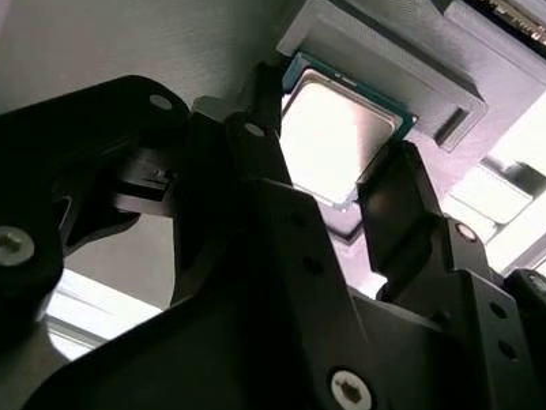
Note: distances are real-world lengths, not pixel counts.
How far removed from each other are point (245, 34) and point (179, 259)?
0.070 m

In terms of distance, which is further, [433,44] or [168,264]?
[168,264]

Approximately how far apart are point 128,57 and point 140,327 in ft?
0.337

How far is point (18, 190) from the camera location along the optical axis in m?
0.077

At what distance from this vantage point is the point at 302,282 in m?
0.078

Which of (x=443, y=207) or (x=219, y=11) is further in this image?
(x=443, y=207)

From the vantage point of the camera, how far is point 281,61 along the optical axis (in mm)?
150

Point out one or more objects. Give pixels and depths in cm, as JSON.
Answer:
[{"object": "cpu", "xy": [335, 120], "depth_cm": 14.6}]

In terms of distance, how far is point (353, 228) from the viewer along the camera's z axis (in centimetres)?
17.3

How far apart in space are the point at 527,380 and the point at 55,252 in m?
0.069

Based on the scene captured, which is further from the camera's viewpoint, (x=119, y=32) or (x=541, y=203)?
(x=541, y=203)

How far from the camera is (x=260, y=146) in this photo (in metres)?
0.112

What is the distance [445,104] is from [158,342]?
109 mm

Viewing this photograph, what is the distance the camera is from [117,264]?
20.2cm

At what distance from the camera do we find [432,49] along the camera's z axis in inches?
5.71

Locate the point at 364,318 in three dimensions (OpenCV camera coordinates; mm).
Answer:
(14, 17, 84)

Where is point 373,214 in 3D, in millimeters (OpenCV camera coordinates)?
(28, 3, 150)

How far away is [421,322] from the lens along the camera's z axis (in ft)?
0.297
